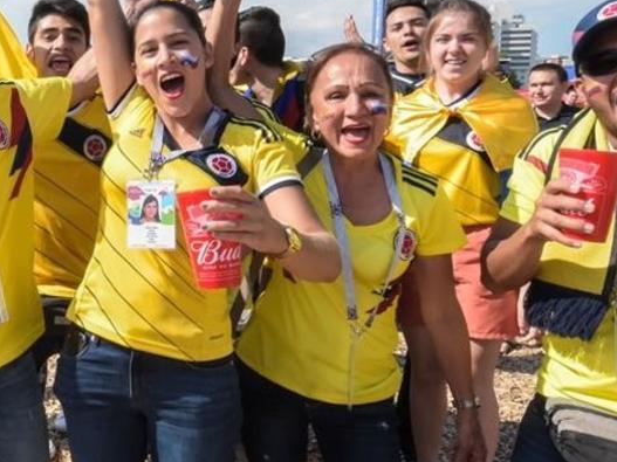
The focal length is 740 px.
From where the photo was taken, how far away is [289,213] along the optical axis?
2.32 meters

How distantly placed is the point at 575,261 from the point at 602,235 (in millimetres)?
296

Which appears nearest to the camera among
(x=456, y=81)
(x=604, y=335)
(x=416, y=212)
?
(x=604, y=335)

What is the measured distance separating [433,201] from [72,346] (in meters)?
1.38

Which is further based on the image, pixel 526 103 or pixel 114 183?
pixel 526 103

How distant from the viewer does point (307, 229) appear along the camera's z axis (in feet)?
7.46

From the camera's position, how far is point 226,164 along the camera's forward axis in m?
2.41

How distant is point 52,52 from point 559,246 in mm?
2497

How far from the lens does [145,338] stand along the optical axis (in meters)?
2.36

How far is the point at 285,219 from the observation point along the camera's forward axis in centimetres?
232

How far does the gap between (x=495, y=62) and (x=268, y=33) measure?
4.26 ft

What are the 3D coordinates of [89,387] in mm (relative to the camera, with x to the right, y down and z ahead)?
(-721, 512, 2413)

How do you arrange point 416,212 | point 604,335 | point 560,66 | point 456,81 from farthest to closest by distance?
point 560,66
point 456,81
point 416,212
point 604,335

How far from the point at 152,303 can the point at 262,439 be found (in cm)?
70

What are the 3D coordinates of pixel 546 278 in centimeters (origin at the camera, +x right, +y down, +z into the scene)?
(72, 14, 234)

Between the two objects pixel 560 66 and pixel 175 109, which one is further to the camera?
pixel 560 66

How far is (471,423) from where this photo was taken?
2.77 meters

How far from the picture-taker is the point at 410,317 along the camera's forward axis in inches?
115

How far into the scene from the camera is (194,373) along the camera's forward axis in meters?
2.41

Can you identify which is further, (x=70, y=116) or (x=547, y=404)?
(x=70, y=116)

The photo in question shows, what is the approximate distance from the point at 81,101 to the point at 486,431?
247cm

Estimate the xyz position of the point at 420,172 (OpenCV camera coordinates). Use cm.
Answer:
(42, -23, 284)

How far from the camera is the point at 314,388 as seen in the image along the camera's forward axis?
103 inches
